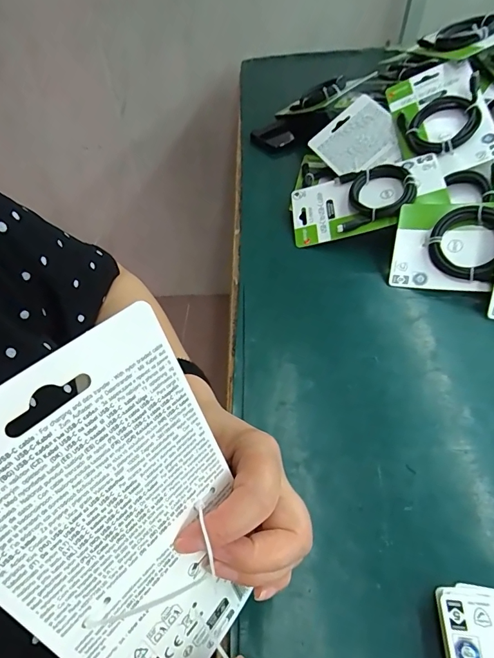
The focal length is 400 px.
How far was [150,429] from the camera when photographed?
15.5 cm

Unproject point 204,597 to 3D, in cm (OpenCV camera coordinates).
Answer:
(-2.1, 13.4, 17.9)

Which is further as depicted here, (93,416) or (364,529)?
(364,529)

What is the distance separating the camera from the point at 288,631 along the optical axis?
9.57 inches

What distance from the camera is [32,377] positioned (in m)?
0.122

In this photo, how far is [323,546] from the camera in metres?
0.282

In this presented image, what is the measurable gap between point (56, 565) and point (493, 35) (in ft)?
2.508

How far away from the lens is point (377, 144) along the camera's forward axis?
60.6cm

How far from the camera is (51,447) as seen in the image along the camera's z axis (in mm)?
127

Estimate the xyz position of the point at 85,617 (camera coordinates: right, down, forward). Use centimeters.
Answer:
(-6.2, 11.2, 13.5)

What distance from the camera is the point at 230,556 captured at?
0.170 metres

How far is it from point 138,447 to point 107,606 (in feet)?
0.214

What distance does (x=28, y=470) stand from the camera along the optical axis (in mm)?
121

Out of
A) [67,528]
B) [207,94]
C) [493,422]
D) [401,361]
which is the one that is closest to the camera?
[67,528]

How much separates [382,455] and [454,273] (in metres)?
0.236

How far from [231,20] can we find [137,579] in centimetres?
115.2

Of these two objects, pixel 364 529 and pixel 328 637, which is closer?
pixel 328 637

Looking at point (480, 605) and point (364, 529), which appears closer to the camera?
point (480, 605)

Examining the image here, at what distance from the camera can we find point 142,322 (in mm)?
149

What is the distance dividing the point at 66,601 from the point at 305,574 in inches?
7.58

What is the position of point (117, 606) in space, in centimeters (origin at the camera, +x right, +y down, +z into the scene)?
(-5.3, 11.4, 14.4)

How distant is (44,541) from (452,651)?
259 mm

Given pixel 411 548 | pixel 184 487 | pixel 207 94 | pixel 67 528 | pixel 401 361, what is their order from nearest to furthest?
pixel 67 528 < pixel 184 487 < pixel 411 548 < pixel 401 361 < pixel 207 94
